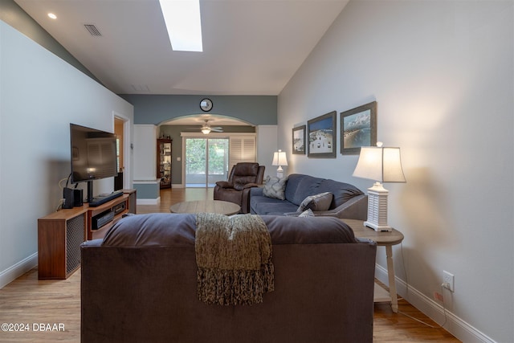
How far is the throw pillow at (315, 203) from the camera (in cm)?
257.0
